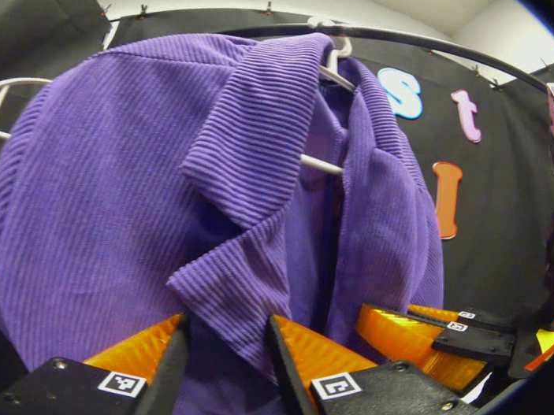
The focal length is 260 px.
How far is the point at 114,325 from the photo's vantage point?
9.7 cm

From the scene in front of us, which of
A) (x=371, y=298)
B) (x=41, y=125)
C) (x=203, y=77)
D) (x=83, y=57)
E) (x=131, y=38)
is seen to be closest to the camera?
(x=41, y=125)

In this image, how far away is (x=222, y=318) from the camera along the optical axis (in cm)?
12.2

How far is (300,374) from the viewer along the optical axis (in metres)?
0.082

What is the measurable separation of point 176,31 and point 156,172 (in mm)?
1054

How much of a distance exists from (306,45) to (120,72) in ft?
0.401

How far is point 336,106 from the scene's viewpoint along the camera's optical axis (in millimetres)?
207

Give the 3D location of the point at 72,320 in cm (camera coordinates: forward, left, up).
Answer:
(8.0, 9.5, -6.5)

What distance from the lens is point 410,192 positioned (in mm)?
176

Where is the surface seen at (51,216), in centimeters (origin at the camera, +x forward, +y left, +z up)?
(8.0, 10.1, -0.6)

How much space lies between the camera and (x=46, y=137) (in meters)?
0.074

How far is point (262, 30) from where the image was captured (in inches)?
8.44

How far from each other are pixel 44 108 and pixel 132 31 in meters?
1.142

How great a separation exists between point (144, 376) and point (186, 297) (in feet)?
0.168

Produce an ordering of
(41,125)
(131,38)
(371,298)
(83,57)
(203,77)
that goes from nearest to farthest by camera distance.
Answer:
(41,125) < (203,77) < (371,298) < (83,57) < (131,38)

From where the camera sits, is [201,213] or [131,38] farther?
[131,38]

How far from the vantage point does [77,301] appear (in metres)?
0.084

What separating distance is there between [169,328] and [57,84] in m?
0.158

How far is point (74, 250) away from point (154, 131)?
7.9cm

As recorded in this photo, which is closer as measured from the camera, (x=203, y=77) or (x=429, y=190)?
(x=203, y=77)

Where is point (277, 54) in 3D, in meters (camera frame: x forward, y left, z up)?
(0.129, -0.004, 0.106)

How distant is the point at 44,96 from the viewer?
7.2cm

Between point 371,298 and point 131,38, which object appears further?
point 131,38
